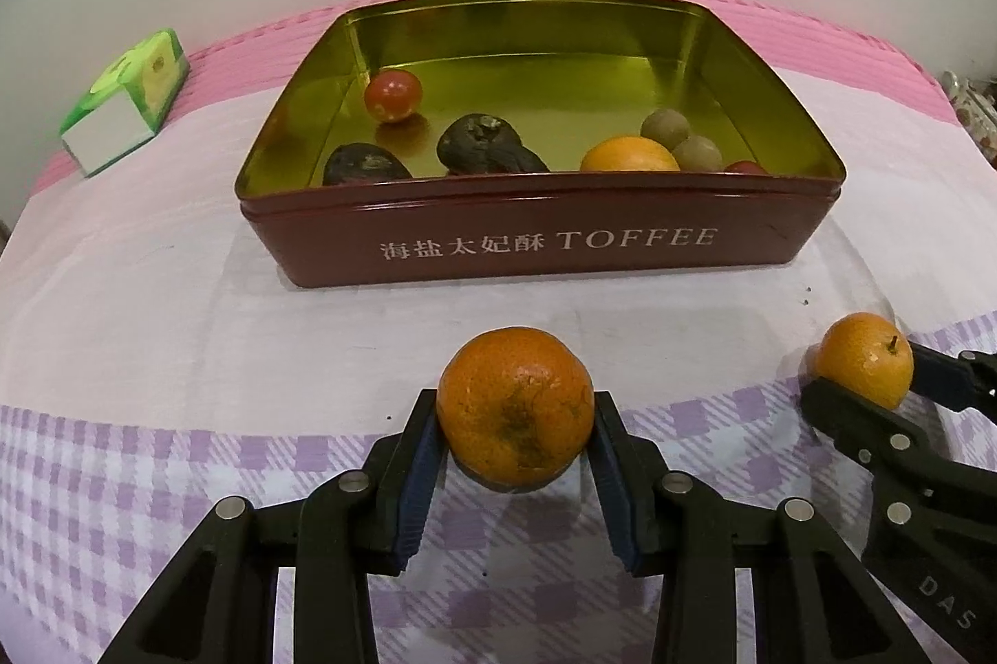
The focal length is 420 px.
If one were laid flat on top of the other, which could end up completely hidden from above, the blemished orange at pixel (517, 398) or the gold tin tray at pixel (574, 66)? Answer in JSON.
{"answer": "the blemished orange"}

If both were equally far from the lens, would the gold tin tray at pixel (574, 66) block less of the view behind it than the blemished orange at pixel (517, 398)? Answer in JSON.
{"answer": "no"}

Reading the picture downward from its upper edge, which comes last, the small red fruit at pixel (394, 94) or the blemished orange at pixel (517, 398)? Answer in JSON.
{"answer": "the blemished orange"}

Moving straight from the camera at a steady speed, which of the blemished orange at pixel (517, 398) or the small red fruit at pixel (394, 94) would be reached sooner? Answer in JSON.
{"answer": "the blemished orange"}

